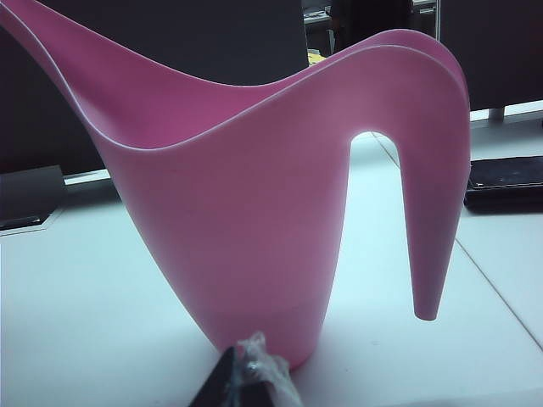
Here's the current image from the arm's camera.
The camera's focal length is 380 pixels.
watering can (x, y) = (255, 220)
